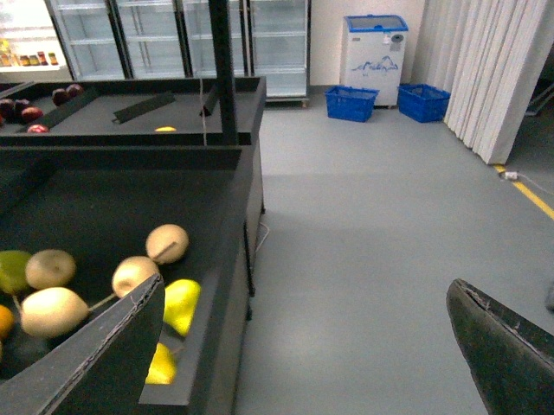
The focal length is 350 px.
- depth from camera for the spot at column 191, row 257
[A] 1803 mm [B] 706 mm [C] 442 mm [D] 1128 mm
- [B] 706 mm
- Can you see whether the spot at column 67, row 360 or the spot at column 469, row 302 is farther from the camera?
[A] the spot at column 67, row 360 [B] the spot at column 469, row 302
- [B] the spot at column 469, row 302
- Report the depth value at the spot at column 499, row 303.
[A] 47 mm [B] 85 mm
- [B] 85 mm
- What is the depth value of the spot at column 462, row 295?
[A] 258 mm [B] 154 mm [C] 92 mm
- [C] 92 mm
- What depth would a depth sensor at the camera report for the spot at column 480, row 369?
[A] 26 mm [B] 154 mm [C] 85 mm [D] 47 mm
- [C] 85 mm
- The spot at column 452, row 288 is how far from the camera?
[A] 146 mm [B] 98 mm
- [B] 98 mm
- Q: distance between the spot at column 191, row 257 and the spot at column 462, row 295?
[A] 5793 mm [B] 1359 mm [C] 658 mm [D] 2805 mm
- [C] 658 mm
